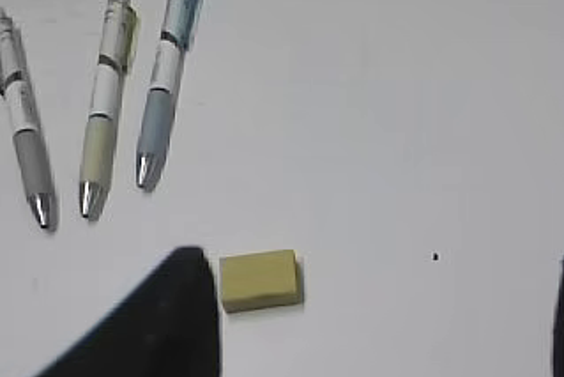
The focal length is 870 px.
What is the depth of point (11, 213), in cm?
39.6
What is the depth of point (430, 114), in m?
0.42
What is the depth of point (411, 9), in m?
0.47
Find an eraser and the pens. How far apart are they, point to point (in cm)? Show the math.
Eraser: pixel (259, 280), depth ≈ 36.0 cm
Pens: pixel (101, 103), depth ≈ 42.4 cm
Gap in the image plane ≈ 11.5 cm
Depth gap = 42.4 - 36.0 = 6.4 cm
Distance = sqrt(gap in the image plane^2 + depth gap^2) = sqrt(11.5^2 + 6.4^2) = 13.2 cm
